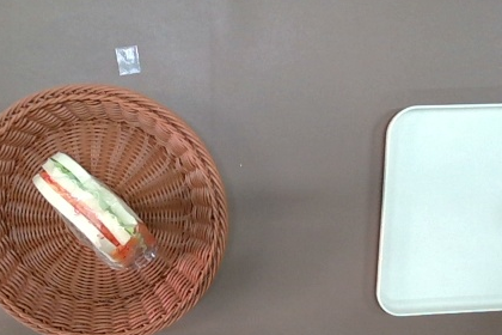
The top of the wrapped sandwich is 0.127 meters above the work surface.
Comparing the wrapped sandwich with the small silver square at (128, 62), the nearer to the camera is the wrapped sandwich.
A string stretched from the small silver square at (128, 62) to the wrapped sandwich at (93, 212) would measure 0.186 meters.
